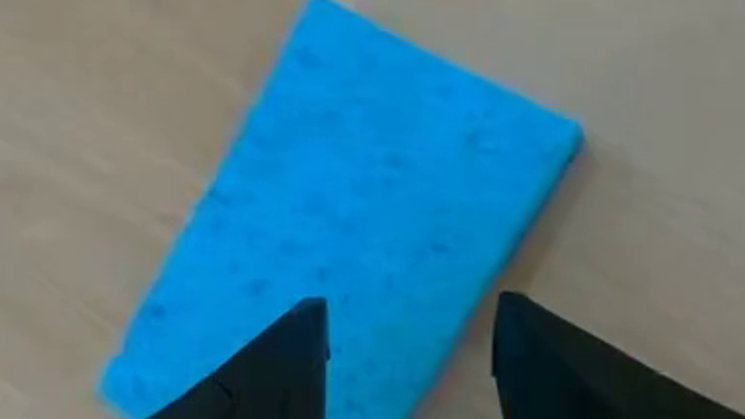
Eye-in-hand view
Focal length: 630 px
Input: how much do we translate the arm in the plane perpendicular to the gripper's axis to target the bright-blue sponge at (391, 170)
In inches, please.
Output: left: 0.1 in / up: 0.8 in
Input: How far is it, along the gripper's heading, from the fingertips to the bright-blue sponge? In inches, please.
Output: 0.9 in
